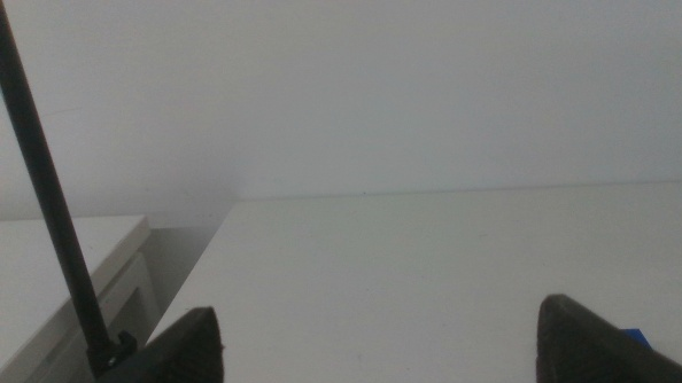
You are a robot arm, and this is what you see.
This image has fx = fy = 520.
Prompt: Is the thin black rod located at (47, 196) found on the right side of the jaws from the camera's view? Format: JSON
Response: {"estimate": false}

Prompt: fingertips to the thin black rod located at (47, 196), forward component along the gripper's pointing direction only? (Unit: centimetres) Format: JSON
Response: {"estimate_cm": 29.8}

